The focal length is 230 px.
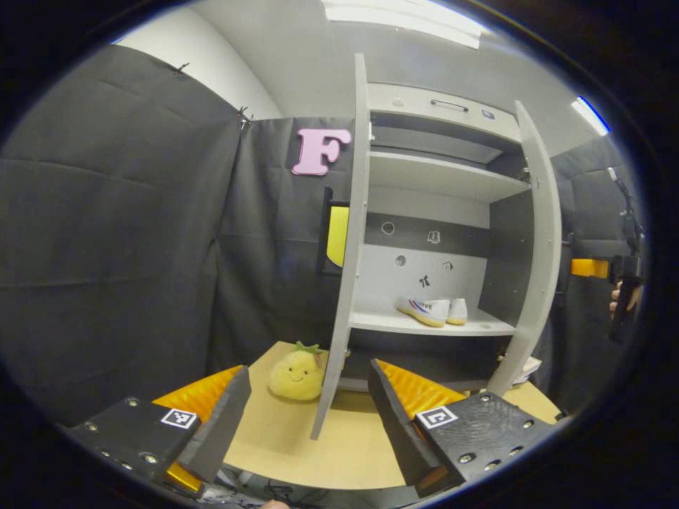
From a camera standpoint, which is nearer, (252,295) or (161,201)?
(161,201)

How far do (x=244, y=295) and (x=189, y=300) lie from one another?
0.969 ft

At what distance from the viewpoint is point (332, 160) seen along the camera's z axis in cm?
108.9

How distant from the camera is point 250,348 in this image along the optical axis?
3.543 ft

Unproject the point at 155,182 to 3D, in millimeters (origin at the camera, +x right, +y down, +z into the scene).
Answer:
(-696, -328, 615)

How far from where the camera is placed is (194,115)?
708 mm

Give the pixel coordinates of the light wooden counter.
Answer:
[288, 439]

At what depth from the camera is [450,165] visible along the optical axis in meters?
0.521

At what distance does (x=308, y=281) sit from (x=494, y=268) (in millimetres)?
831

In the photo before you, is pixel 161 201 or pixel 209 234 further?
pixel 209 234

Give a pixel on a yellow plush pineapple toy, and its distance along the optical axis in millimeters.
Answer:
(296, 373), 632 millimeters

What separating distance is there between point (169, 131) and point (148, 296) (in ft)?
2.581

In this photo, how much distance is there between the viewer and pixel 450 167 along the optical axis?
1.718 feet

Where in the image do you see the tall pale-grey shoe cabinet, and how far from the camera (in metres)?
(443, 191), 0.737 metres

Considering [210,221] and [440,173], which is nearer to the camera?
[440,173]

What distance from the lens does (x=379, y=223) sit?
2.590ft

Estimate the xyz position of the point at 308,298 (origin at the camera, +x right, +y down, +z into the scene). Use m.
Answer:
(-0.152, 0.248, 1.084)

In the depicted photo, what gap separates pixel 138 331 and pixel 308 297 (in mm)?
815

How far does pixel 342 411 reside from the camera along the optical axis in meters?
0.604

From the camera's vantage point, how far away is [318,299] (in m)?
1.082
